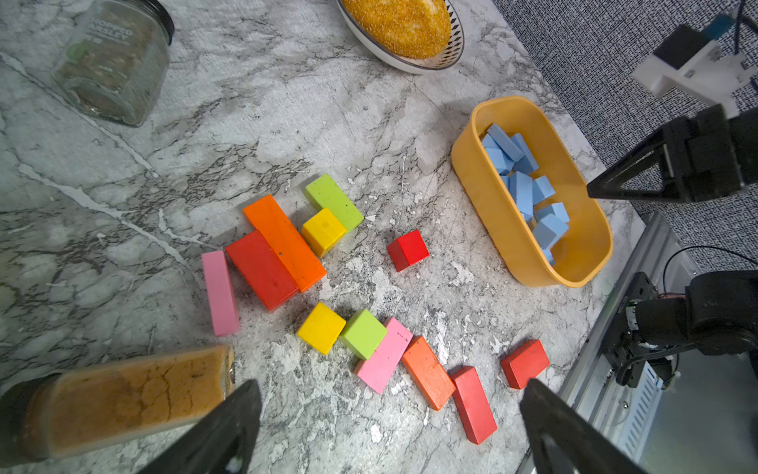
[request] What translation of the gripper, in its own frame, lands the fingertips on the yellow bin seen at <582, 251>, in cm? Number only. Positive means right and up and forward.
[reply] [27.3, -9.0, 26.2]
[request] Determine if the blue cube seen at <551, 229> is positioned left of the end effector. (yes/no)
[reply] No.
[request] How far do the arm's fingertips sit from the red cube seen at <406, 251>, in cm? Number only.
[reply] 17.7
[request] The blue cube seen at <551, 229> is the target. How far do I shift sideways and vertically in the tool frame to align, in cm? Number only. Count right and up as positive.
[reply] [22.2, -6.1]
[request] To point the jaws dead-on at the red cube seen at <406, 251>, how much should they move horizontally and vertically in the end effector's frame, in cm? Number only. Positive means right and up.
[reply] [2.0, -4.0]
